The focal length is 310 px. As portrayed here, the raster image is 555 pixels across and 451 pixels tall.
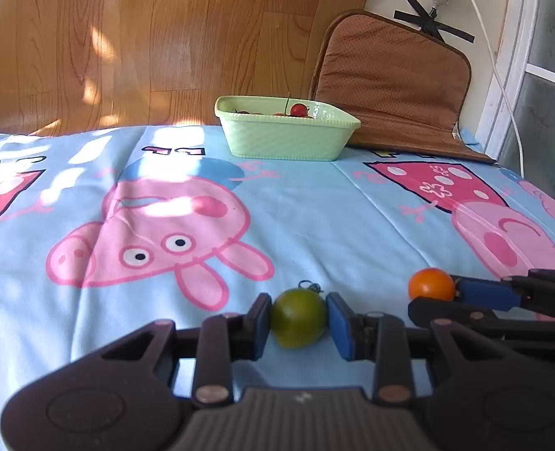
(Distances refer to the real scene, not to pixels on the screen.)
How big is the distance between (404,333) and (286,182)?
23.4cm

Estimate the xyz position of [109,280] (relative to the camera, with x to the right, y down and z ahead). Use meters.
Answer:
(-0.104, 0.033, 0.167)

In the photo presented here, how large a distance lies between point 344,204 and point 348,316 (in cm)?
17.6

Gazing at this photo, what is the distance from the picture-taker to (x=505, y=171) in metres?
0.489

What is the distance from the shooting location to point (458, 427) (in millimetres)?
43

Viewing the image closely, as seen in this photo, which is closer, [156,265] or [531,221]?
[156,265]

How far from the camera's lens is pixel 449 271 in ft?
0.682

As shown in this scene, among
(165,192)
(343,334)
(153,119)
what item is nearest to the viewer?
(343,334)

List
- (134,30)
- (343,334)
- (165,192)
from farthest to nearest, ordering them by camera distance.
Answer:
(134,30) > (165,192) > (343,334)

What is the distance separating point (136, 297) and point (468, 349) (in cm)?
16.3

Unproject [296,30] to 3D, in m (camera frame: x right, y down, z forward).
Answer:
(0.025, -0.331, 0.448)

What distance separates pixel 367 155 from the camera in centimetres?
41.0

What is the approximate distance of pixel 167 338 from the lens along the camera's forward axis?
8.6 cm

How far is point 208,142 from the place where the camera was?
39.0cm

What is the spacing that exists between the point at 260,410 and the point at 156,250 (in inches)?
6.50

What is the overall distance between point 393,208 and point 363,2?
1.339ft

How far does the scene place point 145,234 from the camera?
20.9 cm

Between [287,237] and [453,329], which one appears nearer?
[453,329]

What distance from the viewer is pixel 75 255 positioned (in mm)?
178

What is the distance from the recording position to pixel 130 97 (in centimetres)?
45.3

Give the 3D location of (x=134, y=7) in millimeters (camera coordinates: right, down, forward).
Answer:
(-235, -341, 358)

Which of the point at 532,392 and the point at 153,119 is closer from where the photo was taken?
the point at 532,392

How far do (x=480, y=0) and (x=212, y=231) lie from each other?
77.7cm
